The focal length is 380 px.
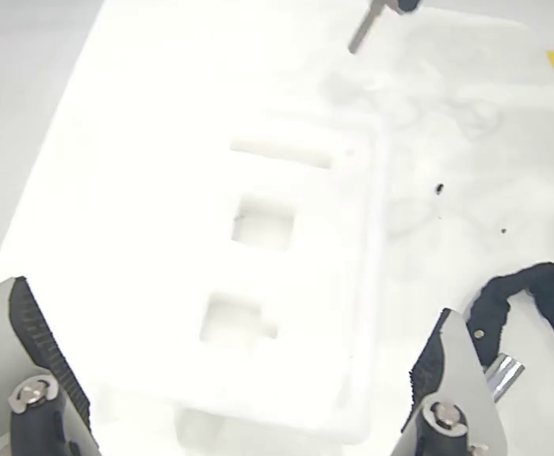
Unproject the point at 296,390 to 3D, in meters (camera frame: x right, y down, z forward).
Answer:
(0.014, 0.111, 0.248)

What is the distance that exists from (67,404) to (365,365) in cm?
22.3

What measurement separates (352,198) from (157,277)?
0.18 m

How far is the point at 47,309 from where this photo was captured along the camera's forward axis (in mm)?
291

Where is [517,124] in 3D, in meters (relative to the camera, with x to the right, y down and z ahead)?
(0.279, -0.119, 0.477)

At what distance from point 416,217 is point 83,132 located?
0.35 meters

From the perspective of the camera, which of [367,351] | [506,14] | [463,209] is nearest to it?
[367,351]

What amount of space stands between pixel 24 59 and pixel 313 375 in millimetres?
1740

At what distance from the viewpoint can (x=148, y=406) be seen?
0.26m

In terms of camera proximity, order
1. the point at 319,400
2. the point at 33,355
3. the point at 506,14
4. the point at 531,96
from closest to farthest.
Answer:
1. the point at 33,355
2. the point at 319,400
3. the point at 531,96
4. the point at 506,14

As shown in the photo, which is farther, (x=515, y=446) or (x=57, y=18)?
(x=57, y=18)

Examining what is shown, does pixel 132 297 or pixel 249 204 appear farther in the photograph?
pixel 249 204

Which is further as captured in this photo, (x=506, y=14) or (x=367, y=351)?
(x=506, y=14)

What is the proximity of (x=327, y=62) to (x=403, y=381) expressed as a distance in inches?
15.13

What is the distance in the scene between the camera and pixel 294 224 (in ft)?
1.08

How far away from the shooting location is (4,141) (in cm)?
123.2

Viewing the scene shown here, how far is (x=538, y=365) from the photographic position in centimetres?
31.4

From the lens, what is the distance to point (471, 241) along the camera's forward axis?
1.242ft

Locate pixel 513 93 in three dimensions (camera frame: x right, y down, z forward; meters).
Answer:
(0.290, -0.163, 0.507)

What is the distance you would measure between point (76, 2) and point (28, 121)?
70.4 centimetres

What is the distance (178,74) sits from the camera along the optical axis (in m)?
0.46

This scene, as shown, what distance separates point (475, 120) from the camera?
474 millimetres

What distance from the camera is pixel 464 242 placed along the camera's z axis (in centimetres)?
37.7
